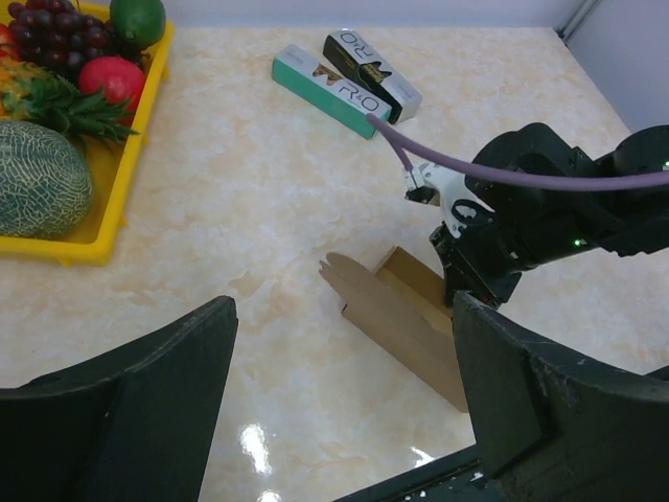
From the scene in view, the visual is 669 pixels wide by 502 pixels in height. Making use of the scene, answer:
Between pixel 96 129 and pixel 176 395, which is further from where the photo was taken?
pixel 96 129

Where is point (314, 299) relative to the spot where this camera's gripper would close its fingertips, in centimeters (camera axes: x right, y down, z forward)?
(-3.2, 3.8, 34.2)

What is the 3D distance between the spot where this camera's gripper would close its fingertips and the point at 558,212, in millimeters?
249

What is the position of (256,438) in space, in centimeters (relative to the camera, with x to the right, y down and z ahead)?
(-8.4, 18.8, 40.9)

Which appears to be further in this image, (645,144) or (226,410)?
(226,410)

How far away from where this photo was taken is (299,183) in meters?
0.563

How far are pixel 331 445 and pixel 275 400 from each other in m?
0.075

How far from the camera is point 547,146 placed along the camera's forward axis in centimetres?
29.4

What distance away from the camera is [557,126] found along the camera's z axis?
745 mm

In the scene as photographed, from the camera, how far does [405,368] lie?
475mm

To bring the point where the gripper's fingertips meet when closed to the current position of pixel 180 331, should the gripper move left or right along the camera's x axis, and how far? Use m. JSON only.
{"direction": "left", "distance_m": 0.043}

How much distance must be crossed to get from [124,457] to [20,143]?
409 mm

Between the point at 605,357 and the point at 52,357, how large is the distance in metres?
0.658

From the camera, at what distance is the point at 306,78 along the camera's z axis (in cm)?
60.6

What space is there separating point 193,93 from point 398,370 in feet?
1.580

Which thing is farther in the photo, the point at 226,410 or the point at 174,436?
the point at 226,410

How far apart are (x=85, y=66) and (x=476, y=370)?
1.858ft

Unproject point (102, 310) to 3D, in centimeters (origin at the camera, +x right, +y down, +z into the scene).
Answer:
(-25.4, 6.2, 43.4)

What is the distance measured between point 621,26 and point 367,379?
35.31 inches

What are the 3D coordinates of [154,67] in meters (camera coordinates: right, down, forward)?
(-0.239, -0.237, 0.520)

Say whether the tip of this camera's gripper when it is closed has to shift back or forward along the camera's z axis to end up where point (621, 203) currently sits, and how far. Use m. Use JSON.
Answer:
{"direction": "forward", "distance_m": 0.135}

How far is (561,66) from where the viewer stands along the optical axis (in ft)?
2.757

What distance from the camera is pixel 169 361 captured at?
9.3 centimetres

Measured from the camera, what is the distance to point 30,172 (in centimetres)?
36.7

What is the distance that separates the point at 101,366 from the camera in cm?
8.3

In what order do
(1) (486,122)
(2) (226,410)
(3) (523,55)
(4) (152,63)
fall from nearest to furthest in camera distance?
(2) (226,410), (4) (152,63), (1) (486,122), (3) (523,55)

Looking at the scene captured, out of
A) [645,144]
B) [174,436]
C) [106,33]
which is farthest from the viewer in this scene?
[106,33]
